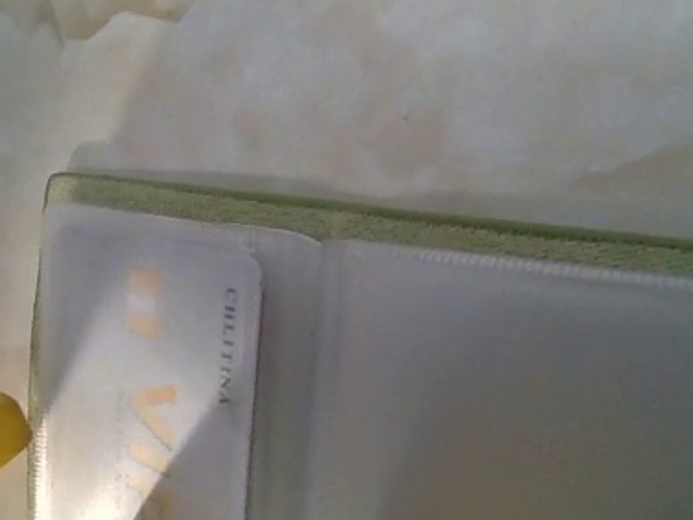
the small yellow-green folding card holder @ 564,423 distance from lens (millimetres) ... 90
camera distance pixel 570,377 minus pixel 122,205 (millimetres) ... -52
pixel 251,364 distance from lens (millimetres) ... 113
